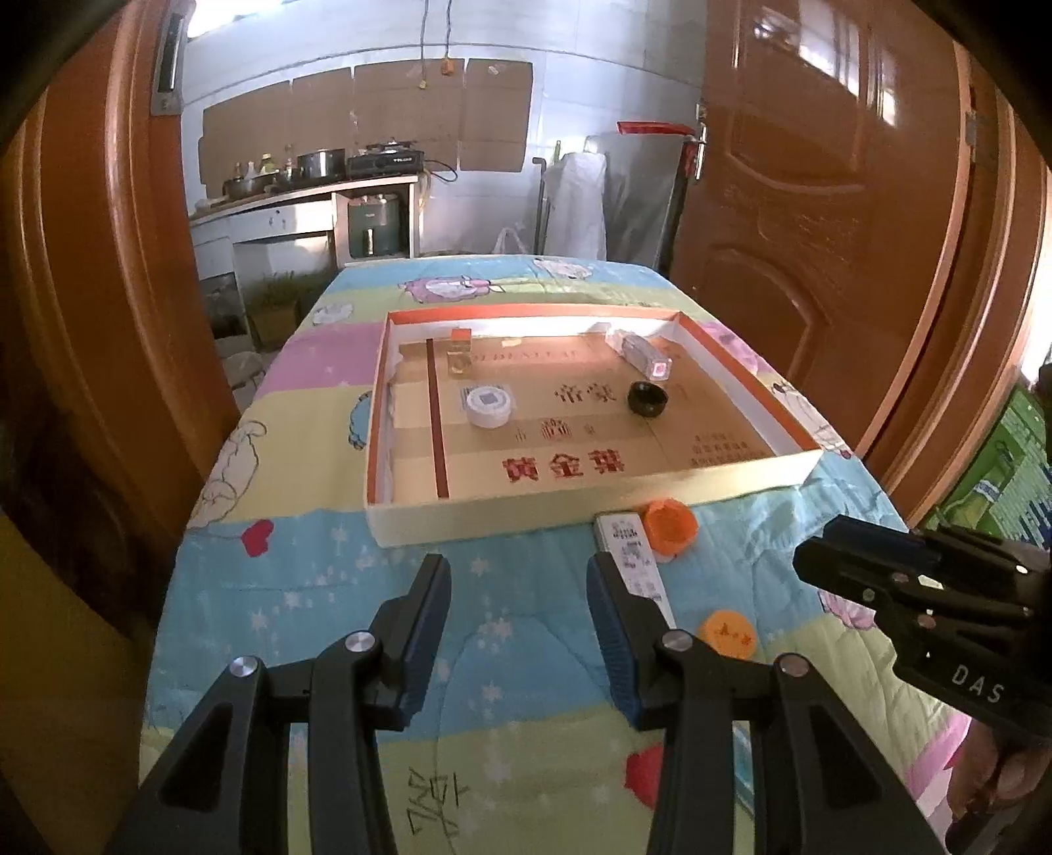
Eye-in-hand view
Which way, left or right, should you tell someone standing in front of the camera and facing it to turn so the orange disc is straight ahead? left
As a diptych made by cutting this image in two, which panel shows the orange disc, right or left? right
